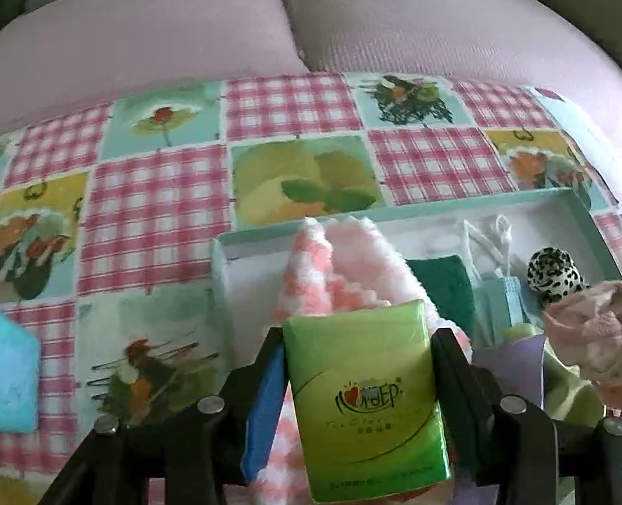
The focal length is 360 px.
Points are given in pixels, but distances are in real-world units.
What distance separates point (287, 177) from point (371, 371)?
203mm

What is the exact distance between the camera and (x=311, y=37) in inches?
17.71

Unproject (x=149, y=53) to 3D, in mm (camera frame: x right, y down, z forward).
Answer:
(-214, -249, 376)

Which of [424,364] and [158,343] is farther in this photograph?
[158,343]

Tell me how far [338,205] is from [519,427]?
219 millimetres

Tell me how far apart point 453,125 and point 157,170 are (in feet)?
0.924

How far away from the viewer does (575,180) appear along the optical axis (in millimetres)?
296

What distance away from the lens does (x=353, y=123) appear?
315 millimetres

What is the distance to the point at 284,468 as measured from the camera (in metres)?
0.148

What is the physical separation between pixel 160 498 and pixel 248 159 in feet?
0.839

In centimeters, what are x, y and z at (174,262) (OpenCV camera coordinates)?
(-9.6, 0.7, 23.9)

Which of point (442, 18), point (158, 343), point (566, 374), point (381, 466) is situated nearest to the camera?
point (381, 466)

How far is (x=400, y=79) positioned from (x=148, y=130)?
266mm

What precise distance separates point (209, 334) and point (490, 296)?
0.601 ft

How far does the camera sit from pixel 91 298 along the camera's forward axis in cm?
22.2

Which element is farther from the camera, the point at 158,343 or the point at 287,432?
the point at 158,343

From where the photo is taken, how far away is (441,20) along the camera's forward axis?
46.0 centimetres

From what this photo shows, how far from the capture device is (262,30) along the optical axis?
430 mm

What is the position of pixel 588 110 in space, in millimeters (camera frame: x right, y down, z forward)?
(494, -261, 470)

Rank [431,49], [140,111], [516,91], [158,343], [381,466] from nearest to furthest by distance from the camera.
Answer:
1. [381,466]
2. [158,343]
3. [140,111]
4. [516,91]
5. [431,49]

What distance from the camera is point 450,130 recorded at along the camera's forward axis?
32.0 cm

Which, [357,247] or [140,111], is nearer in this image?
[357,247]

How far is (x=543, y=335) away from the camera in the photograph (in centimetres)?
15.8
